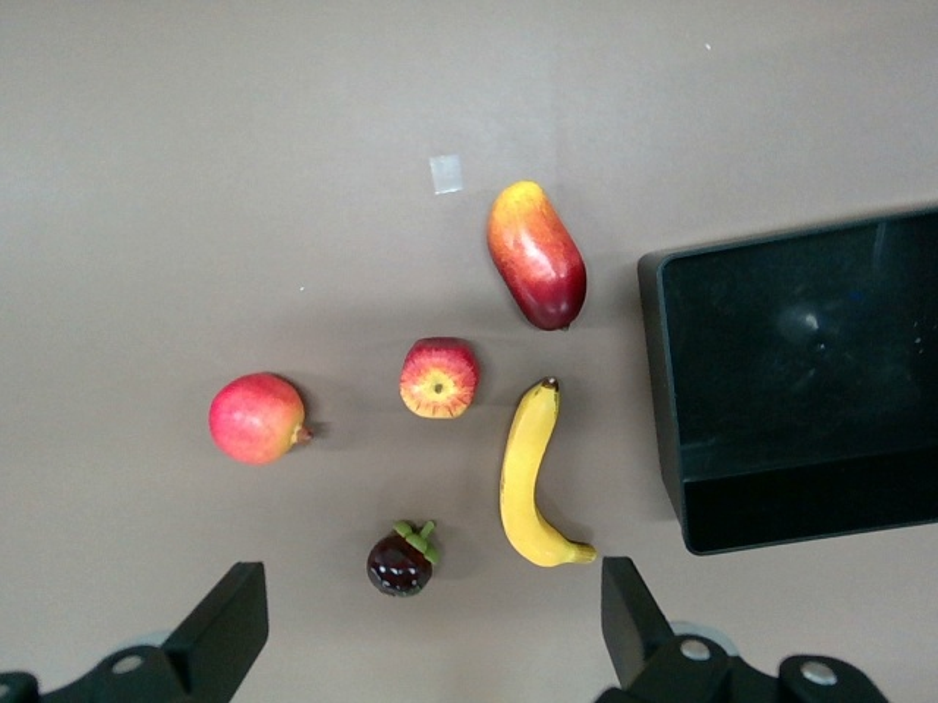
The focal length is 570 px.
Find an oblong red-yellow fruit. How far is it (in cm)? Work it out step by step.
Location: (535, 255)
Endpoints: (501, 194), (573, 322)
Span in pixels = √((573 - 501)² + (322 - 194)²) = 147 px
Physical span ≈ 11.7 cm
Distance from the camera = focal length × physical span / span in pixels = 570 × 11.7 / 147 = 45.4 cm
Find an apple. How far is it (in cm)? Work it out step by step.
Location: (441, 366)
Endpoints: (439, 337), (439, 418)
Span in pixels = 418 - 337 = 81 px
Physical span ≈ 6.7 cm
Distance from the camera = focal length × physical span / span in pixels = 570 × 6.7 / 81 = 47.1 cm
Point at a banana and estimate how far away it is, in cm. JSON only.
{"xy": [532, 535], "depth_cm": 52.4}
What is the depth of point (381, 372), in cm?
52.4
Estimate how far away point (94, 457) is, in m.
0.558
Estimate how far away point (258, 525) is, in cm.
57.1
